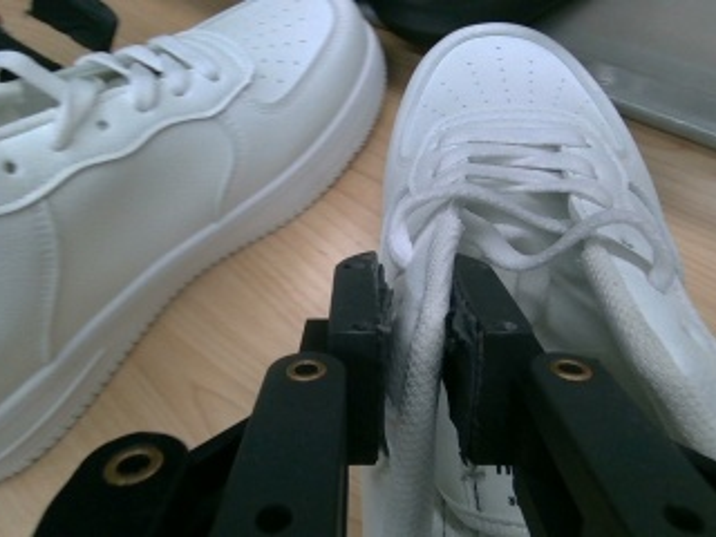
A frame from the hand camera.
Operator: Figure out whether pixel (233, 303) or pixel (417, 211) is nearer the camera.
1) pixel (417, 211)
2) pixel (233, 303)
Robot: 1
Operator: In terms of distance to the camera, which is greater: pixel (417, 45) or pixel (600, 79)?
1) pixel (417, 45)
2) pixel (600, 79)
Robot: 1
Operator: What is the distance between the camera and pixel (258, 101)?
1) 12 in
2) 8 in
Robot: 2
